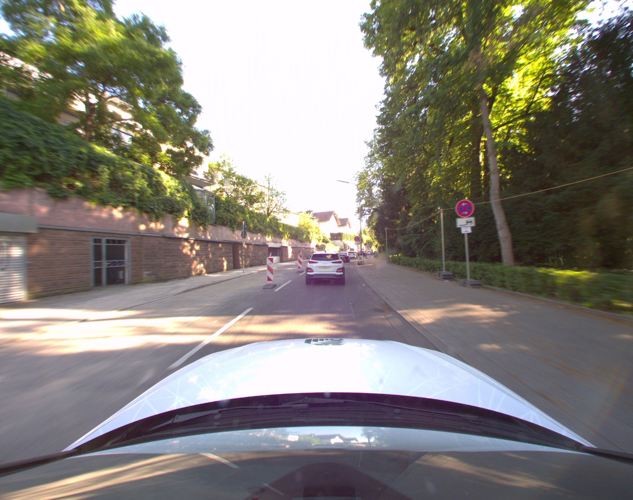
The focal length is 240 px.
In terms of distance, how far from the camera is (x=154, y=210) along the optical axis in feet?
39.4

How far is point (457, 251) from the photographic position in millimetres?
12698

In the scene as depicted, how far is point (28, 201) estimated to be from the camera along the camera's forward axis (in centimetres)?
758

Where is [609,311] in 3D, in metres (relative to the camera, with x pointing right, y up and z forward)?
(5.53, -1.19, 4.53)

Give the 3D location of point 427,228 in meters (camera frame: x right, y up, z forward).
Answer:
(7.50, 1.37, 16.61)

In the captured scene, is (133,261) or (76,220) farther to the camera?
(133,261)

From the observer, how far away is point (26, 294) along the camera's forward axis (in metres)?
7.45

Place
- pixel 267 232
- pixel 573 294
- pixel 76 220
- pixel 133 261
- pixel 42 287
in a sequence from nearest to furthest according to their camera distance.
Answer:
pixel 573 294
pixel 42 287
pixel 76 220
pixel 133 261
pixel 267 232

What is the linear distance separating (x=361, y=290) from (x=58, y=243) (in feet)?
36.1

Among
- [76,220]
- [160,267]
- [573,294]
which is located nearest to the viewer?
[573,294]

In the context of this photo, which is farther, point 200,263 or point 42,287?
point 200,263

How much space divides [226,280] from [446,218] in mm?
12719

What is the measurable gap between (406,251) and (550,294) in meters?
15.3

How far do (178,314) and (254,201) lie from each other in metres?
22.3

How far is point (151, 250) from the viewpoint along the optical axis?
38.0 ft

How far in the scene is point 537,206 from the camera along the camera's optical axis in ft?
29.6

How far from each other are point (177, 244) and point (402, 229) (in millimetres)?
17096

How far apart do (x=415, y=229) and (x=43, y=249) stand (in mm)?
20237

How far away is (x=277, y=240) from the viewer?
33009mm

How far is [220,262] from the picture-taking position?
1763 centimetres

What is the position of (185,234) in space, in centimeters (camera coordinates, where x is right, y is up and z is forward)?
(-842, 83, 1478)

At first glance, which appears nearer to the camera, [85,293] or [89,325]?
[89,325]

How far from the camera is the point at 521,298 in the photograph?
6052mm
